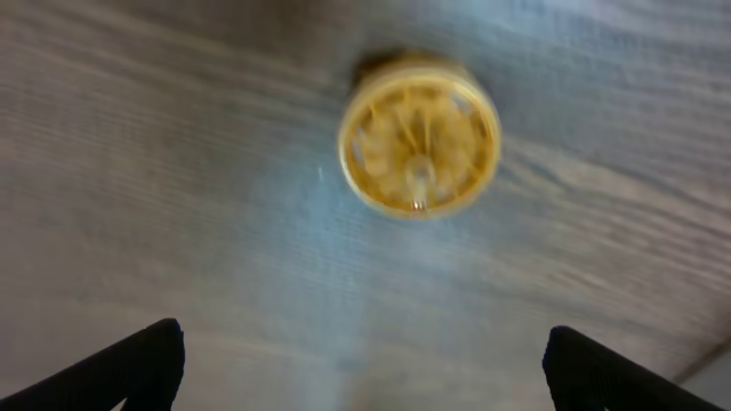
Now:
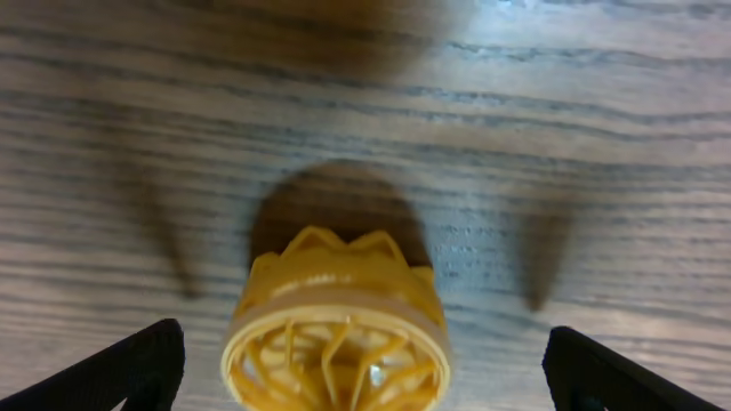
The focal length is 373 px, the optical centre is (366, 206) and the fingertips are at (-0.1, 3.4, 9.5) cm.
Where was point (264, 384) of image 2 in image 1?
[364, 166]
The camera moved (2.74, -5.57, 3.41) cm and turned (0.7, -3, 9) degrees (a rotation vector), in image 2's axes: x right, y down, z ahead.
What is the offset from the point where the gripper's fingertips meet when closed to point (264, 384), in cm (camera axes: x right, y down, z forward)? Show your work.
Same point in image 1: (364, 166)
Lens distortion: small
Without the rotation = (364, 166) rotated by (-0.7, 3, -9) degrees = (378, 170)
Disparity in y = 170 − 384 = -214 px
Pixels from centre = 170 − 206 = -36 px
Depth = (focal length × move down − pixels from centre × move ahead) ÷ disparity = (373 × (-5.57) − (-36) × 3.41) ÷ (-214) = (-2077.61 − (-122.76)) ÷ (-214) = -1954.85 ÷ (-214) = 9.1 cm
Right of the camera = (x − centre x) × depth ÷ focal length = (264 − 366) × 9.1 ÷ 373 = -2.5 cm
Down from the camera = (y − centre y) × depth ÷ focal length = (384 − 206) × 9.1 ÷ 373 = 4.3 cm
Offset = (right, down, depth) − fingertips = (-2.5, 4.3, 9.1) − (-0.1, 3.4, 9.5) = (-2.4, 0.9, -0.4) cm
Between the fingers? maybe
